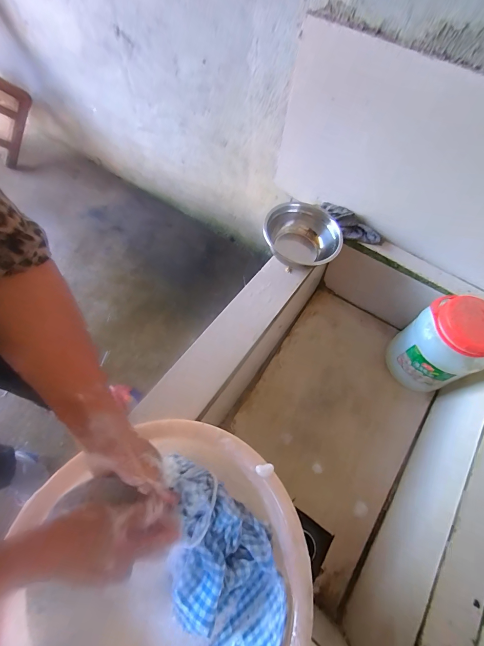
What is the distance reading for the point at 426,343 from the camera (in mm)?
697

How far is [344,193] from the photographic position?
833 mm

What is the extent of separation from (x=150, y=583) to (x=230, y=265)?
0.964m

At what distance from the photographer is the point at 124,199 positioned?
1364 mm

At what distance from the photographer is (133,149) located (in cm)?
120.2

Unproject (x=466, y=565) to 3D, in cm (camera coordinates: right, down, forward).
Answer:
(37.3, 39.9, 50.8)

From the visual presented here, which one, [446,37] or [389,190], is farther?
[389,190]

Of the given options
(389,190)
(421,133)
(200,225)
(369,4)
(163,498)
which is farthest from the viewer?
(200,225)

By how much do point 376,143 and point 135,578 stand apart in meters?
0.948

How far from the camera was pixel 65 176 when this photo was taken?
1398mm

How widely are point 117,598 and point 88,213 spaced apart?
1325mm

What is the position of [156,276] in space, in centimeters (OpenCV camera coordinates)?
(-33.0, -18.5, 117.4)

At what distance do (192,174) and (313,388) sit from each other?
0.871 meters

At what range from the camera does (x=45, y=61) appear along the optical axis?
1102mm

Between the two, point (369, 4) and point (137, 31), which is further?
point (137, 31)

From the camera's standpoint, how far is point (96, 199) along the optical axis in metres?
1.355

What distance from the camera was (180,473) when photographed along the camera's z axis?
407 millimetres

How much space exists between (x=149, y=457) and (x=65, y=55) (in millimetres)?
1379

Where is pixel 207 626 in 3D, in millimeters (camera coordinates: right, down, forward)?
(-39, 357, 376)

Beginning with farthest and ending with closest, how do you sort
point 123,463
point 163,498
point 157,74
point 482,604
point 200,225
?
point 200,225
point 157,74
point 482,604
point 163,498
point 123,463

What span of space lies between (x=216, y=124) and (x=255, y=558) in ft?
3.387

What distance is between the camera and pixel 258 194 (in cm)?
99.5

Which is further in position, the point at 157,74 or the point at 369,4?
the point at 157,74
